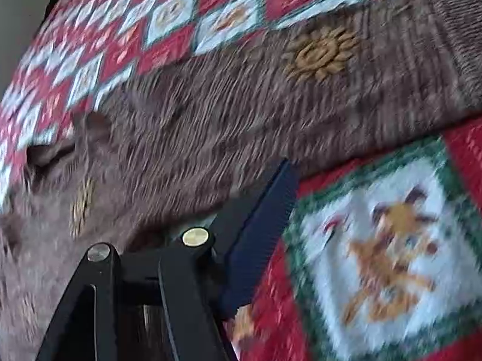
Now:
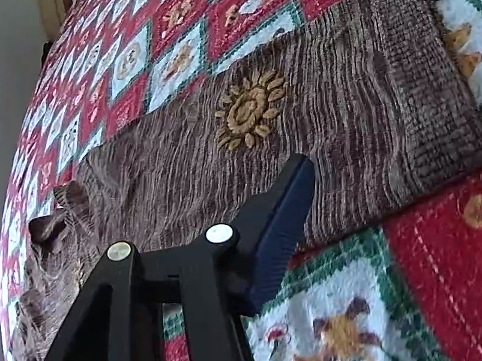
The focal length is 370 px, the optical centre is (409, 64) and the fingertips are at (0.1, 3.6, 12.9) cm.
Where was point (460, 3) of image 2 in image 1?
out of view
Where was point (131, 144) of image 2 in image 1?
[179, 77]
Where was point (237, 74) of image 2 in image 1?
[307, 27]
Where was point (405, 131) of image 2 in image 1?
[463, 71]
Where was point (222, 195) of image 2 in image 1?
[289, 114]
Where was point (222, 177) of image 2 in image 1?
[290, 101]
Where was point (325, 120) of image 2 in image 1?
[394, 63]
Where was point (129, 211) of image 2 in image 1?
[172, 131]
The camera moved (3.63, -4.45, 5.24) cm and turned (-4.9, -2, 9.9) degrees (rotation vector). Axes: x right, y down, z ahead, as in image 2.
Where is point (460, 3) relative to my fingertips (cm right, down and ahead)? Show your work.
Same point in image 1: out of view, so can't triangulate
Estimated depth ≈ 18.4 cm
Right of the camera = (x - centre x) × depth / focal length = (460 - 409) × 18.4 / 370 = 2.5 cm
Down from the camera = (y - centre y) × depth / focal length = (3 - 64) × 18.4 / 370 = -3.0 cm
Offset = (right, down, depth) - fingertips = (2.5, -3.0, 18.4) - (0.1, 3.6, 12.9) = (2.4, -6.6, 5.5) cm
Would the fingertips close on that exact spot? no
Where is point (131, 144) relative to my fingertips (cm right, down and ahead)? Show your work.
Same point in image 1: (179, 77)
Lens distortion: too large to triangulate
Estimated depth ≈ 22.9 cm
Right of the camera ≈ -22.3 cm
Down from the camera ≈ 6.4 cm
Offset = (right, down, depth) - fingertips = (-22.3, 6.4, 22.9) - (0.1, 3.6, 12.9) = (-22.4, 2.8, 10.0) cm
Would the fingertips close on that exact spot? no
